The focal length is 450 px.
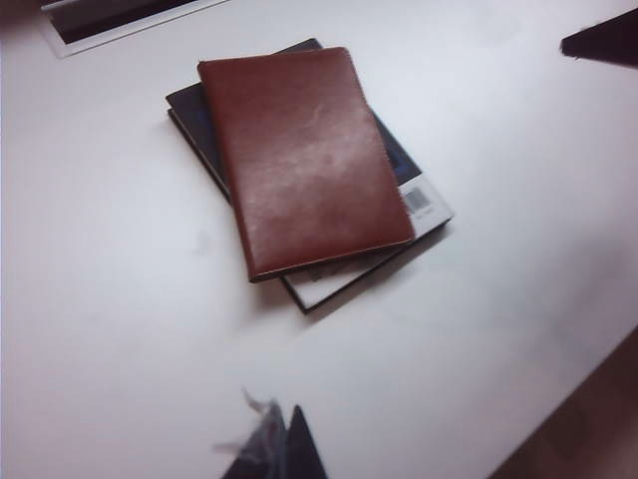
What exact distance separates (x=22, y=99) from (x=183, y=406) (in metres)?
0.325

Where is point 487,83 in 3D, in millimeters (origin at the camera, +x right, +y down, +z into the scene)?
(193, -189, 547)

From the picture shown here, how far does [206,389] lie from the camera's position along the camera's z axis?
36.1 cm

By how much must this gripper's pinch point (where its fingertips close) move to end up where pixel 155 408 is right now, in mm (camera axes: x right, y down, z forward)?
(-123, 91, 255)

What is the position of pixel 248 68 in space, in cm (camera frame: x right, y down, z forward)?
(-7.5, -16.4, 43.4)

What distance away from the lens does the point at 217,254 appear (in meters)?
0.405

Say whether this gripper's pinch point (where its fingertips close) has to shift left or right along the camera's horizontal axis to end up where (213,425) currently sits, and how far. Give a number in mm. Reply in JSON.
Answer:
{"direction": "left", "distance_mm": 79}

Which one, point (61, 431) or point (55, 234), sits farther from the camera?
point (55, 234)

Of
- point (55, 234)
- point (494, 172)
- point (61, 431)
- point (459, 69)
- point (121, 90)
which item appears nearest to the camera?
point (61, 431)

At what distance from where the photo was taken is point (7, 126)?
1.363 ft

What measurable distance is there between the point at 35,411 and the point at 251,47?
402 millimetres

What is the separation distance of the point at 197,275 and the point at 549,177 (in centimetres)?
39.2

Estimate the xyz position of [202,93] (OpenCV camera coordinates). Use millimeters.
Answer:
(-121, -143, 439)

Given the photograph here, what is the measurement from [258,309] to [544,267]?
0.952ft

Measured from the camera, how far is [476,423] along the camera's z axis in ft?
1.275

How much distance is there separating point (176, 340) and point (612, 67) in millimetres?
631

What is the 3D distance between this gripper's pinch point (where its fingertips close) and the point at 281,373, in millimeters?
292

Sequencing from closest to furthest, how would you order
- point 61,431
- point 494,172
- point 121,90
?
point 61,431 → point 121,90 → point 494,172

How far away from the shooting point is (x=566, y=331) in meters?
0.438

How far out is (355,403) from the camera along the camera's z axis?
378 mm

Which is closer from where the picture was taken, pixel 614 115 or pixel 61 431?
pixel 61 431

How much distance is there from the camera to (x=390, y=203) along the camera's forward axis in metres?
0.403

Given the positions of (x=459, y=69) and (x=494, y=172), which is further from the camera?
(x=459, y=69)

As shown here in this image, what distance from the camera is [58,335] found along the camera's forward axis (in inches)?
14.05

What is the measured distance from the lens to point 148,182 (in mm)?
420

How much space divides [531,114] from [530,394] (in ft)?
1.058

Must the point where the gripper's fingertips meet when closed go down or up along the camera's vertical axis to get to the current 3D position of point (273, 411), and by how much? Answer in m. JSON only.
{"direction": "down", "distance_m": 0.099}
